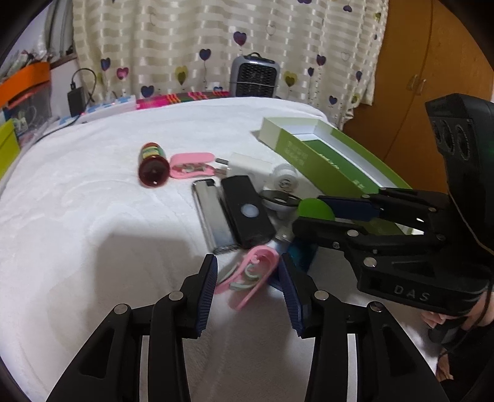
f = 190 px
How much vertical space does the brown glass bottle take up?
Approx. 1.3 inches

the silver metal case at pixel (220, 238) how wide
Approx. 0.8 inches

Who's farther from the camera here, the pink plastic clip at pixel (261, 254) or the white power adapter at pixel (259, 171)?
The white power adapter

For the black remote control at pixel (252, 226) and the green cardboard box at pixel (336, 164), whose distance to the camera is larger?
The green cardboard box

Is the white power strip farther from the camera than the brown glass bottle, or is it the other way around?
The white power strip

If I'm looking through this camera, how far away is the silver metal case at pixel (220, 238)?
Approx. 5.4 inches

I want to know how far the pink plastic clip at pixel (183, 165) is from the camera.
Approx. 7.0 inches

